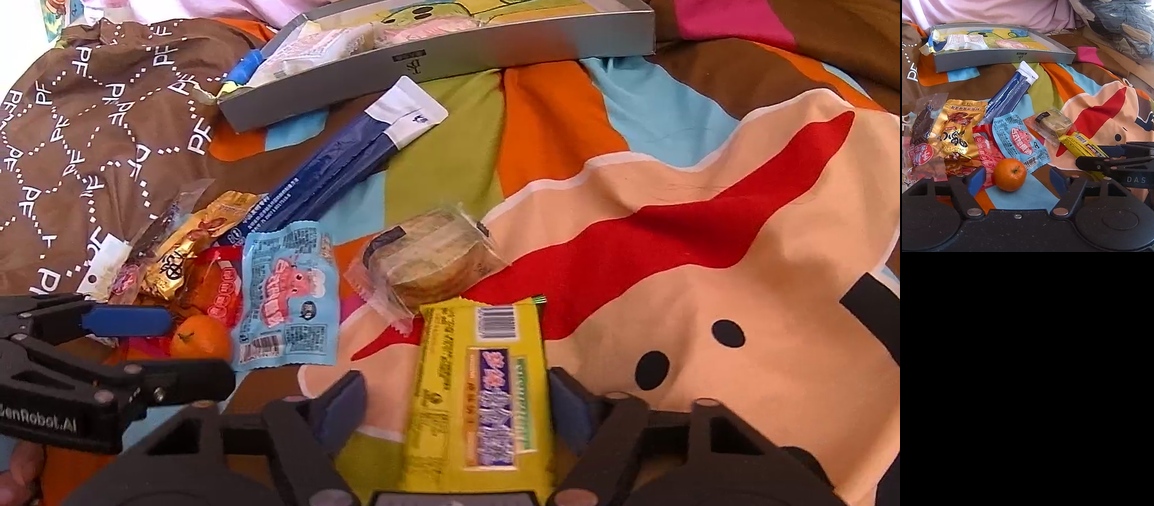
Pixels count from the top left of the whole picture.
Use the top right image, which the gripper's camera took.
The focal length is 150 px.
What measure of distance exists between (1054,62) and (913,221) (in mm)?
380

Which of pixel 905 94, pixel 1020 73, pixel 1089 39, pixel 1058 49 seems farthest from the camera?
pixel 1089 39

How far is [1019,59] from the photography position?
0.904 feet

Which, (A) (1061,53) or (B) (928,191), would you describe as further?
(A) (1061,53)

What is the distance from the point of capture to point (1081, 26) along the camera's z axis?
0.570 meters

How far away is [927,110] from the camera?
15.4 centimetres

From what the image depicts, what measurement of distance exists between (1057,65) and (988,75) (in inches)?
7.07

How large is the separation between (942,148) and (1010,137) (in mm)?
89

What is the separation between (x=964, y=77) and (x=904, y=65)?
0.377ft

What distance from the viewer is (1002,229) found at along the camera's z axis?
1.89 inches

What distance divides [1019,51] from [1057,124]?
0.518 ft

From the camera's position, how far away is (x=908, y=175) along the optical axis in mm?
94

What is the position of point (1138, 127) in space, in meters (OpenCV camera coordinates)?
(0.243, 0.001, 0.254)

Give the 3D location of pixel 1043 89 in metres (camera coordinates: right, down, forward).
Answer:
(0.030, -0.069, 0.273)

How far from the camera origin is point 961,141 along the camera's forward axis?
0.142 metres

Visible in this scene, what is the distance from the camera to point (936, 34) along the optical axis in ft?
0.945

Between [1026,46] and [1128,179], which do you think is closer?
[1128,179]

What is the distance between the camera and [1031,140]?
20.1 cm

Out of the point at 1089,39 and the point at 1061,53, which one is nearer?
the point at 1061,53

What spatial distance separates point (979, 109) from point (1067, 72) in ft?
0.778

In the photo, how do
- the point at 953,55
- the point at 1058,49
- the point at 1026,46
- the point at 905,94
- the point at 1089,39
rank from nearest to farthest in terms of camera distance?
the point at 905,94
the point at 953,55
the point at 1026,46
the point at 1058,49
the point at 1089,39

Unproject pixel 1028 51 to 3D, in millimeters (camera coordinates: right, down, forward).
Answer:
(2, -149, 267)

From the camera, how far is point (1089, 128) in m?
0.268
